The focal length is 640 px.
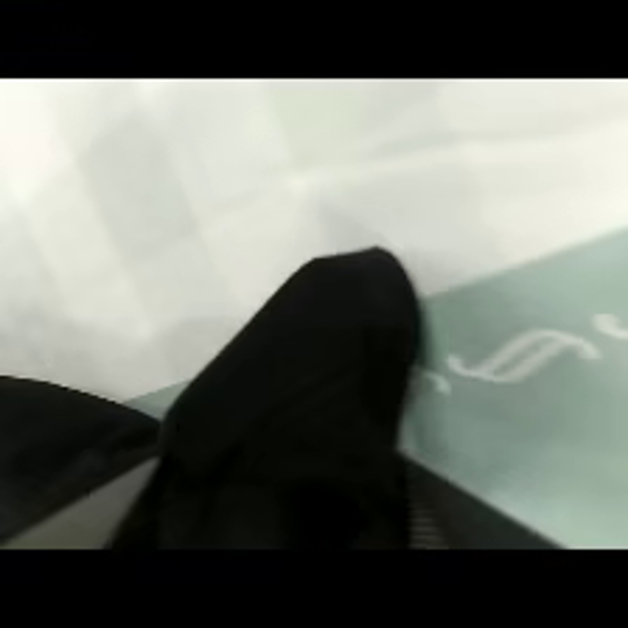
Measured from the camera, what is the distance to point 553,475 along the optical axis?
6.33 inches

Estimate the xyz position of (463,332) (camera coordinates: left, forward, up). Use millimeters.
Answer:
(-48, 161, 4)

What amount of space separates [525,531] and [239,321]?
10.5 cm

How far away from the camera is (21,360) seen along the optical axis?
289 millimetres

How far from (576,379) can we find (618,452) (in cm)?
2.0

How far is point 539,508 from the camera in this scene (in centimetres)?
16.6

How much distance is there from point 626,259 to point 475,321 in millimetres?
36

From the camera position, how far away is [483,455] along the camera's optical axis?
0.170 meters

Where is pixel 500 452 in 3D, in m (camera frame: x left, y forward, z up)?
(-0.059, 0.167, -0.027)

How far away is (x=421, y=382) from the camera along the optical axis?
172mm

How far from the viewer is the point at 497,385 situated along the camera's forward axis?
0.161 meters

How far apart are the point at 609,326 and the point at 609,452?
0.103 ft

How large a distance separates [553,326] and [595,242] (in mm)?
21

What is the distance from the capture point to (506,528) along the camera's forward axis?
14.3 cm

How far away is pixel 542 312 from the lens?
0.484 feet

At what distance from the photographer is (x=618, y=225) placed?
0.133 meters

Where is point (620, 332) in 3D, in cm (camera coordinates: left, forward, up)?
(-7.5, 13.9, 0.4)

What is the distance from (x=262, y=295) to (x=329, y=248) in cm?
2.9
